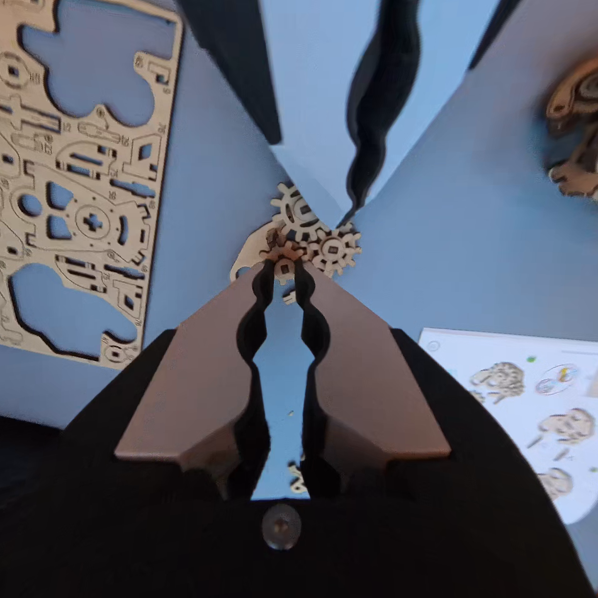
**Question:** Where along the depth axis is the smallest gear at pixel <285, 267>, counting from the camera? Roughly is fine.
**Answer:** 16 centimeters.

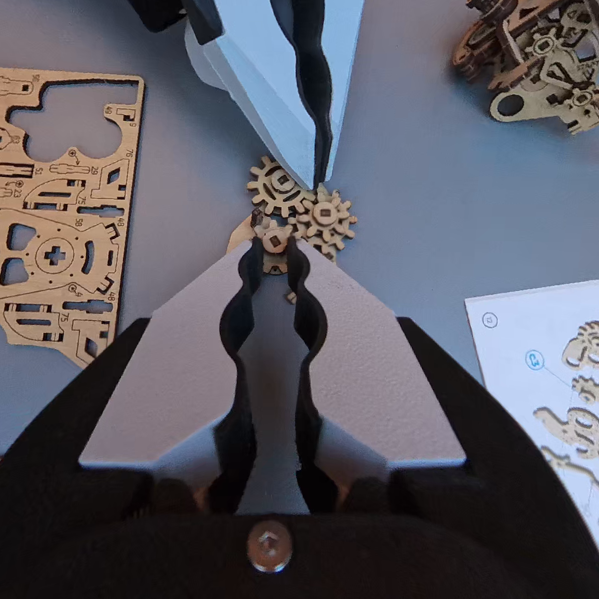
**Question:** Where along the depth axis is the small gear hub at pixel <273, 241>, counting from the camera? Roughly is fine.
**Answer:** 16 centimeters.

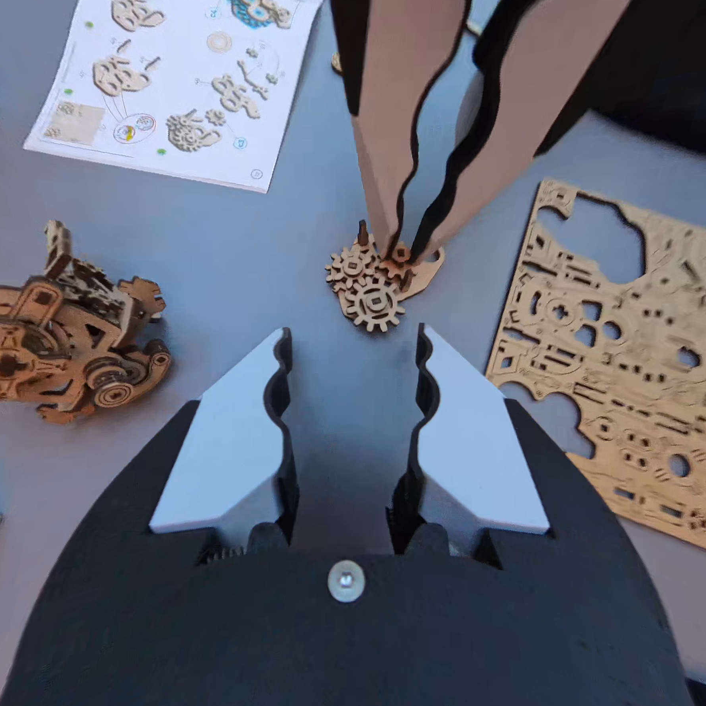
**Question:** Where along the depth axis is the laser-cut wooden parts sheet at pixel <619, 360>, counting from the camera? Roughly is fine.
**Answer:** 16 centimeters.

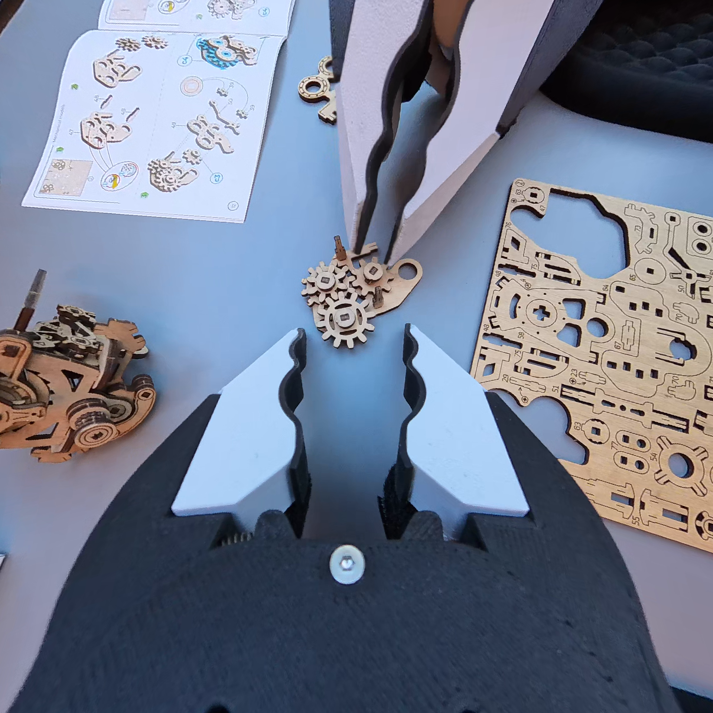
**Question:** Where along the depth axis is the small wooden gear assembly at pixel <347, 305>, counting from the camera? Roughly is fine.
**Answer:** 16 centimeters.

